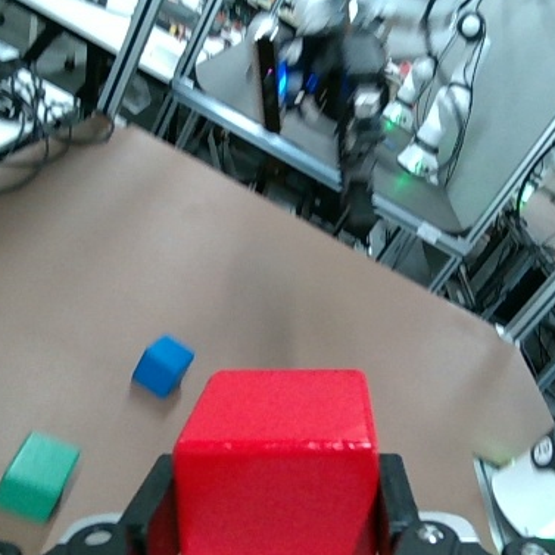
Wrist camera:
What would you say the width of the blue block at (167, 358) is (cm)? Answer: 5.5 centimetres
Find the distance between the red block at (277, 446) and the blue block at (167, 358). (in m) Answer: 0.607 metres
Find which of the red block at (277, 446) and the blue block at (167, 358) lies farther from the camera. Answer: the blue block
